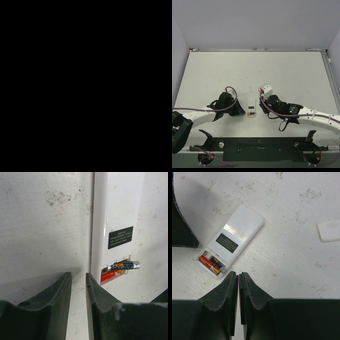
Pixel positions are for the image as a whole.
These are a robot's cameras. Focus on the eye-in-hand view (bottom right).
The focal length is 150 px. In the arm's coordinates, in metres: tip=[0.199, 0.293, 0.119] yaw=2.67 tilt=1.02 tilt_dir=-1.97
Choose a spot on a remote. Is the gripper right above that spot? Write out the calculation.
Remote: at (238, 233)
Going straight down, the gripper lands at: (246, 275)
Offset right in the picture ≈ -0.012 m
Offset up in the picture ≈ 0.069 m
Picture right, in the arm's axes = (cos(yaw), sin(yaw)) = (cos(2.67), sin(2.67)) = (-0.891, 0.454)
Picture up, in the arm's axes = (-sin(yaw), cos(yaw)) = (-0.454, -0.891)
Move = offset right * picture right + offset up * picture up = -0.012 * (-0.891, 0.454) + 0.069 * (-0.454, -0.891) = (-0.021, -0.067) m
Target = tip + move = (0.199, 0.293) + (-0.021, -0.067) = (0.178, 0.226) m
Distance to move = sqrt((-0.021)^2 + (-0.067)^2) = 0.070 m
Lined up (within 0.02 m)? 0.070 >= 0.02, so no
